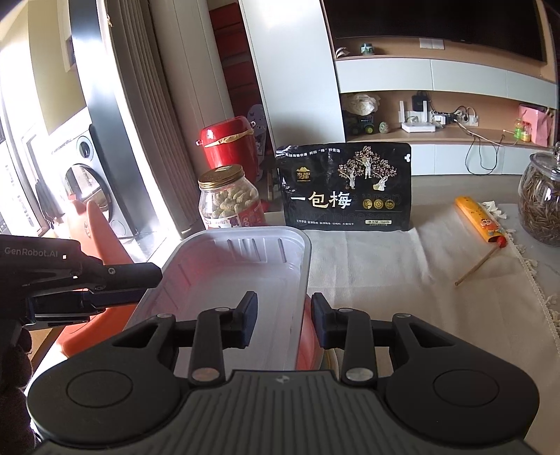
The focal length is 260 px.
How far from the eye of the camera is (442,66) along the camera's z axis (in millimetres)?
1069

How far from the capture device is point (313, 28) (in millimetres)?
1097

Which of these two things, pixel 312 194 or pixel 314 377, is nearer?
pixel 314 377

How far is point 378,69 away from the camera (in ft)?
3.90

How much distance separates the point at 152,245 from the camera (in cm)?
145.5

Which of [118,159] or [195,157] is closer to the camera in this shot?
[118,159]

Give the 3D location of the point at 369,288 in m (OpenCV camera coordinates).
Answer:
(0.125, 0.075, 0.357)

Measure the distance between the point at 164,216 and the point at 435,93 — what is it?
6.440 feet

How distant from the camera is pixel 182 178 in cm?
146.4

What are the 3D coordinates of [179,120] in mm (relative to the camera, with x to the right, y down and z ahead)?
(-633, -706, 1410)

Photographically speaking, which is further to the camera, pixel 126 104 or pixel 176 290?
pixel 126 104

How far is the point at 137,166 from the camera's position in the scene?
127.0 cm

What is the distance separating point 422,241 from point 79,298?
48.1 centimetres

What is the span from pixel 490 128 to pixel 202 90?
205.9 centimetres

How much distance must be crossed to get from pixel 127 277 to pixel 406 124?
6.106 feet

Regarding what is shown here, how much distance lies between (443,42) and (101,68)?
2.05 meters

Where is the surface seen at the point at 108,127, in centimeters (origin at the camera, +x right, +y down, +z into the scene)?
(-100.3, -62.2, 116.8)

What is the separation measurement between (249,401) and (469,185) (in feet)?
5.82

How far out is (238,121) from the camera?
115.2cm

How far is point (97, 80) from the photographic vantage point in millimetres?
991

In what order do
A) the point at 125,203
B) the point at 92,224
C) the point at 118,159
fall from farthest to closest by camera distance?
the point at 125,203 > the point at 118,159 > the point at 92,224

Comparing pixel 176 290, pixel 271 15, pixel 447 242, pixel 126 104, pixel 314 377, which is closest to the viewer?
pixel 314 377

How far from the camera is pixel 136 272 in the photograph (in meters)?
0.16
